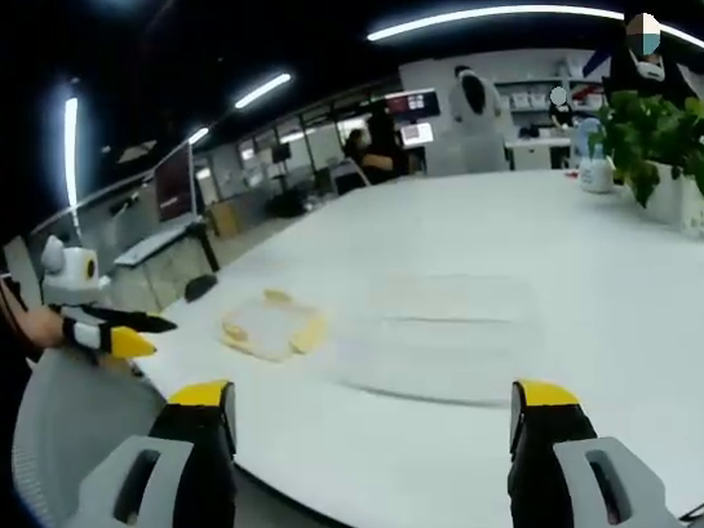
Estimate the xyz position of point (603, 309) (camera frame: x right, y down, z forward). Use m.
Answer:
(0.282, 0.055, 0.207)

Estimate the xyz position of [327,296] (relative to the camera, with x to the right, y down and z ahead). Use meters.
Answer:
(-0.038, 0.050, 0.423)

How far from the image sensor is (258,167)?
5.046 m

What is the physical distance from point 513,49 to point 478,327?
589.2 centimetres

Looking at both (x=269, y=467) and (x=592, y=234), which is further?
(x=592, y=234)

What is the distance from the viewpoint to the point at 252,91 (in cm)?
407.9

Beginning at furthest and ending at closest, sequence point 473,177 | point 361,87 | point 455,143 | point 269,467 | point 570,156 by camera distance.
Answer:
1. point 361,87
2. point 570,156
3. point 455,143
4. point 473,177
5. point 269,467

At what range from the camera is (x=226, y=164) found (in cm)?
479.9

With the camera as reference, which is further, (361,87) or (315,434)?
(361,87)

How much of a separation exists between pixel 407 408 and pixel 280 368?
0.511 feet

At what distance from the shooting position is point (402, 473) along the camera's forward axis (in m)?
0.153

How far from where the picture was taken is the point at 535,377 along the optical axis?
0.184 metres

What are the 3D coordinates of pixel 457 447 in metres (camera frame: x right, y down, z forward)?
(0.075, 0.137, 0.158)

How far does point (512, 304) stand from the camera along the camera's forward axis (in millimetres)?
281

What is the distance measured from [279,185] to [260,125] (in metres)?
1.402

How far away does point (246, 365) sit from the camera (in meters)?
0.309

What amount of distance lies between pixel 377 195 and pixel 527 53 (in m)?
5.358

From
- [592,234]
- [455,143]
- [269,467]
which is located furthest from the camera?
[455,143]

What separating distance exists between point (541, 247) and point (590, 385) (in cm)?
28.2

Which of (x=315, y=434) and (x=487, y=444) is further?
(x=315, y=434)

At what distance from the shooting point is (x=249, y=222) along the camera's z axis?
15.524 ft

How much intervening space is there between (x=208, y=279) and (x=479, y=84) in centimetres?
262.5

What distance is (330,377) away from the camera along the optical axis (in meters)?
0.265
